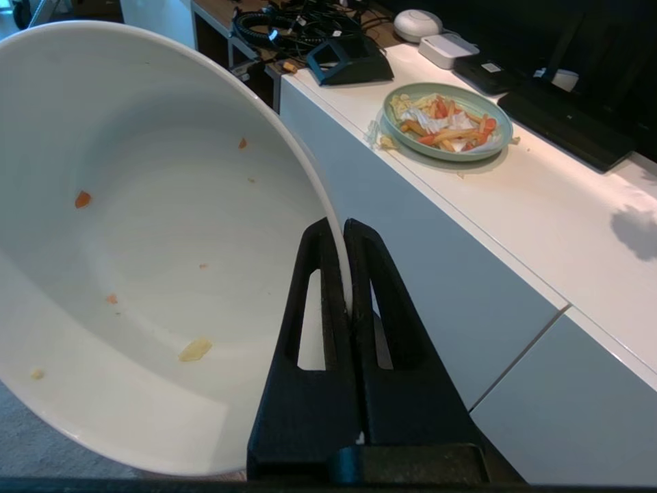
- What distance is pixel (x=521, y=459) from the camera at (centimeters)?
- ~64.5 centimeters
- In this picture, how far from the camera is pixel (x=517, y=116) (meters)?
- ~0.731 meters
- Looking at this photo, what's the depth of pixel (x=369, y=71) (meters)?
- ~0.762 meters
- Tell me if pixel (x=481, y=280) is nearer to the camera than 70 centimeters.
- yep
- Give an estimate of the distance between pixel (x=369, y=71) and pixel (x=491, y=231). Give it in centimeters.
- ~37.1 centimeters
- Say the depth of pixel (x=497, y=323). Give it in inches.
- ~22.4 inches
